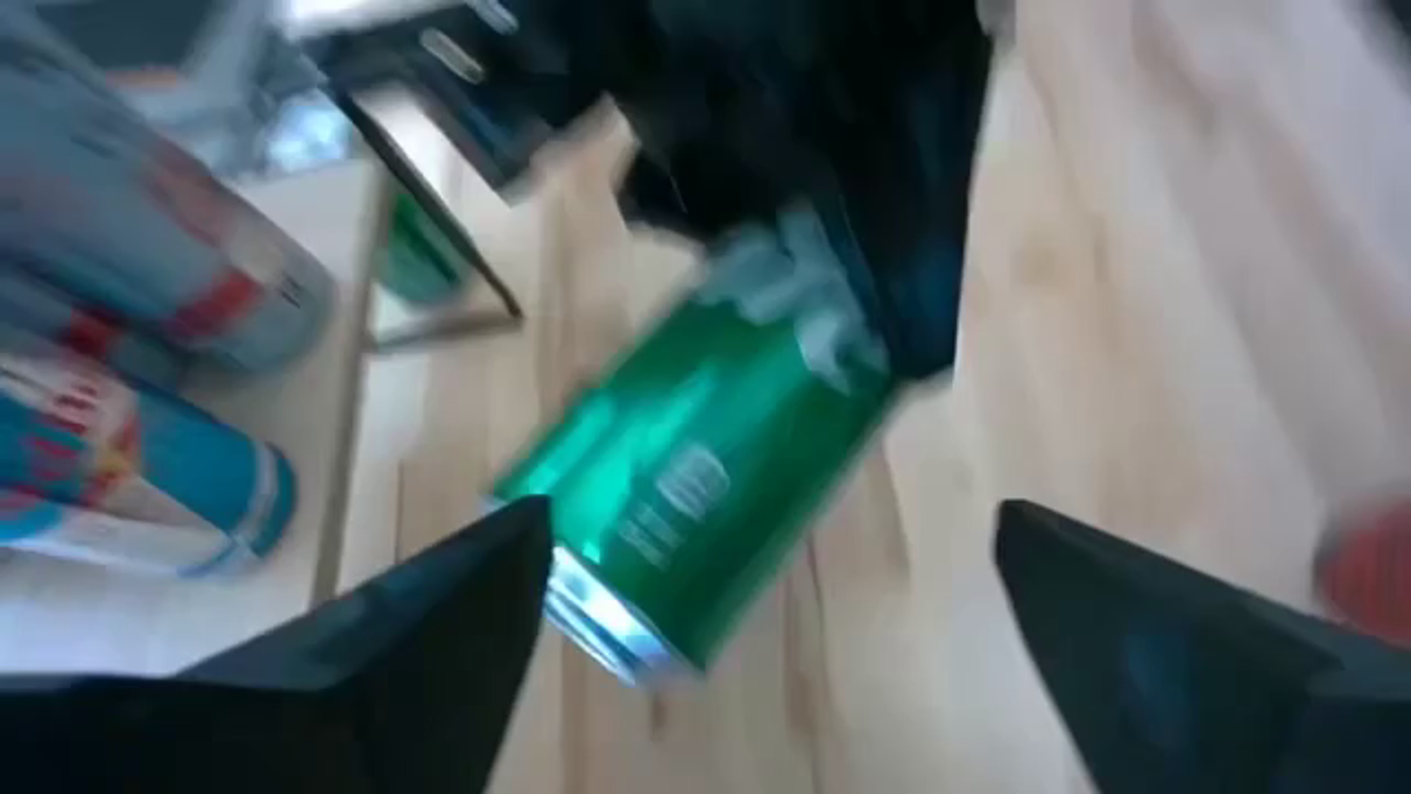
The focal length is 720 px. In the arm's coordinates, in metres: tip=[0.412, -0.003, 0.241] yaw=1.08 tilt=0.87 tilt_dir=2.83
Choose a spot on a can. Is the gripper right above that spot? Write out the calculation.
Can: pixel (144, 492)
Going straight down, the gripper lands at: (850, 704)
Offset right in the picture ≈ -0.180 m
Offset up in the picture ≈ 0.035 m
Picture right, in the arm's axes = (cos(yaw), sin(yaw)) = (cos(1.08), sin(1.08)) = (0.471, 0.882)
Picture up, in the arm's axes = (-sin(yaw), cos(yaw)) = (-0.882, 0.471)
Move = offset right × picture right + offset up × picture up = -0.180 × (0.471, 0.882) + 0.035 × (-0.882, 0.471) = (-0.116, -0.142) m
Goal = tip + move = (0.412, -0.003) + (-0.116, -0.142) = (0.296, -0.145) m
Length of the move = √((-0.116)² + (-0.142)²) = 0.183 m
Lined up (within 0.02 m)? 0.183 ≥ 0.02, so no
